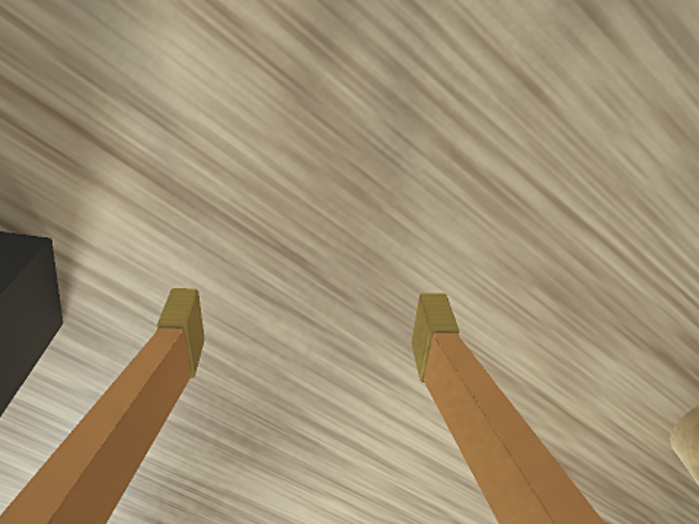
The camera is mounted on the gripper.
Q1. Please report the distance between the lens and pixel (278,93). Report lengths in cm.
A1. It's roughly 16.1cm from the lens.

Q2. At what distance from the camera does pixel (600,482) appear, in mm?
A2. Roughly 276mm from the viewpoint.

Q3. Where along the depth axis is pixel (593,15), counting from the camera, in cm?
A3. That's 15.5cm.

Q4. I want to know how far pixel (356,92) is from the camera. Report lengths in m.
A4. Its depth is about 0.162m.

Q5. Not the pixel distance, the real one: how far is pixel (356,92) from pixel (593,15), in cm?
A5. Roughly 7.2cm in a straight line.

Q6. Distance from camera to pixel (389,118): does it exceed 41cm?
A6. No.

